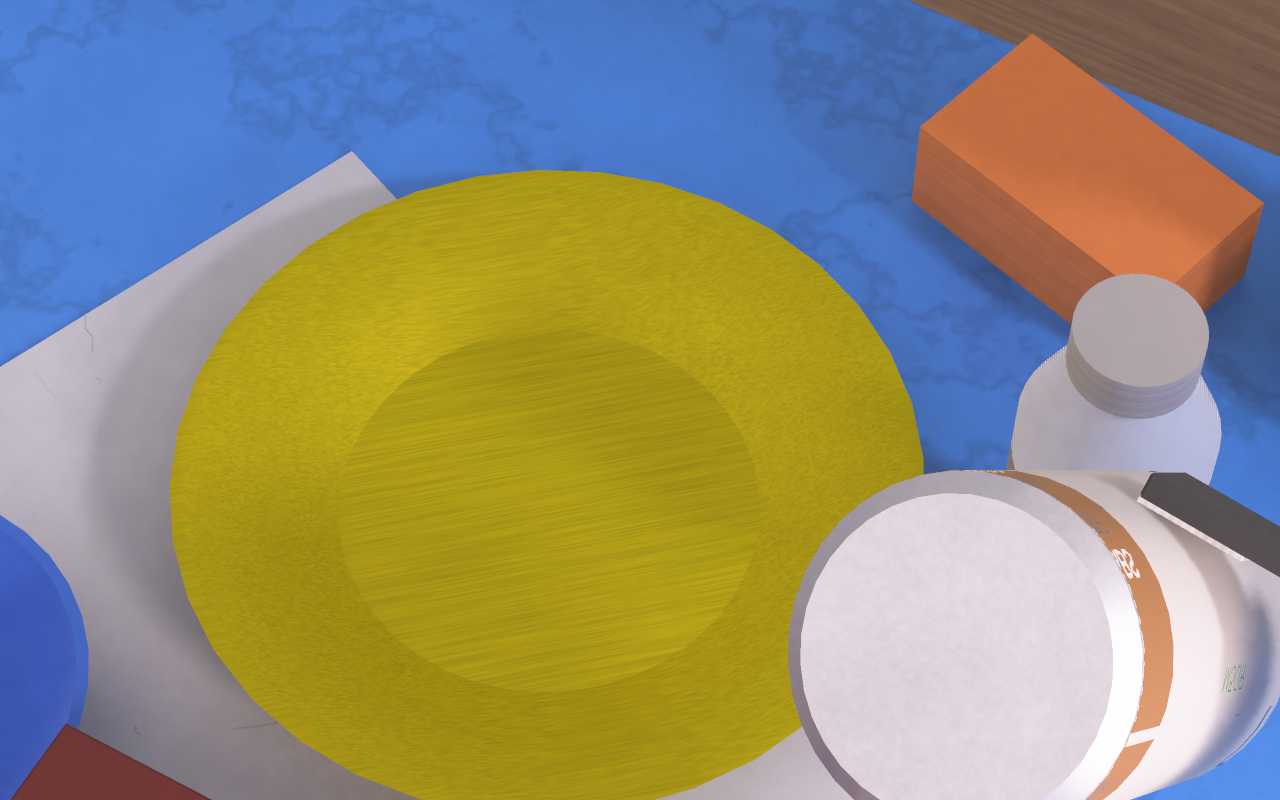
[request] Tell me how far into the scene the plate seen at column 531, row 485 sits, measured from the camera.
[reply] Roughly 0.826 metres.
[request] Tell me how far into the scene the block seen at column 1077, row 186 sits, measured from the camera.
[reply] Roughly 0.841 metres.
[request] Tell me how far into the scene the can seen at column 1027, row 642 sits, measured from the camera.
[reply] Roughly 0.559 metres.
